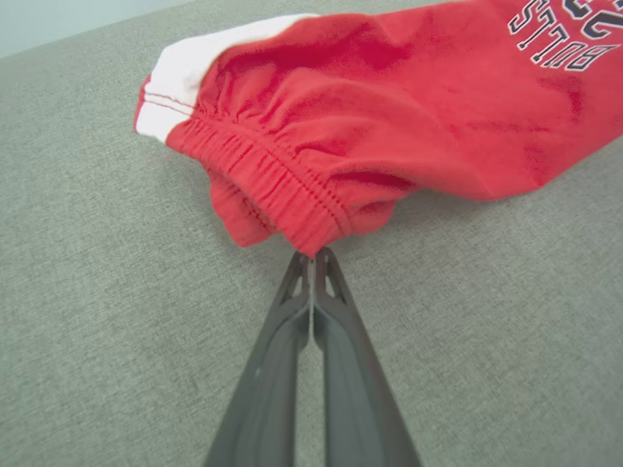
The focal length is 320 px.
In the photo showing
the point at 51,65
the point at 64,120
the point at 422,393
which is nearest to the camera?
the point at 422,393

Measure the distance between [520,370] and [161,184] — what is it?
188 mm

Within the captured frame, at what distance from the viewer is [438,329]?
13.8cm

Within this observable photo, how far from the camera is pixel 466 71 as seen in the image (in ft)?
0.576

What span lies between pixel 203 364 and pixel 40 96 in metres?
0.215

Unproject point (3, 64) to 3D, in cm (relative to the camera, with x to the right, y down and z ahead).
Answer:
(-23.9, -13.1, 22.4)

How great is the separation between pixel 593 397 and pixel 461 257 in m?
0.084

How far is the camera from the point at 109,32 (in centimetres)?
24.2

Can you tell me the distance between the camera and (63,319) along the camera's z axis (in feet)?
0.423

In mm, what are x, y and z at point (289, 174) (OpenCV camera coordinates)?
(-7, -19, 101)

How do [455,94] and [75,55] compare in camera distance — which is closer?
[455,94]

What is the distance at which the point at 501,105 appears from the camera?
16.7 centimetres

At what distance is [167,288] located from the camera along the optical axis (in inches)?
5.35

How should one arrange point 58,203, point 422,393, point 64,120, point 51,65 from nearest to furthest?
point 422,393, point 58,203, point 64,120, point 51,65

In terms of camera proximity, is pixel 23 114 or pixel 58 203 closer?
pixel 58 203

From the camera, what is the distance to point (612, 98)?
157 millimetres

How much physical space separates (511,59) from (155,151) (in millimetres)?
208

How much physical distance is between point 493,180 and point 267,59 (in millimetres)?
123

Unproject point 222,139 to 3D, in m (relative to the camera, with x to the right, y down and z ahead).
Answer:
(-0.030, -0.032, 0.106)

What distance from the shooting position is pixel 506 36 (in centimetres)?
18.0

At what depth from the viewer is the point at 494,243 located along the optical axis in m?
0.156

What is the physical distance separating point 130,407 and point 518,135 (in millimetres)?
216

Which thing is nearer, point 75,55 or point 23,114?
point 23,114
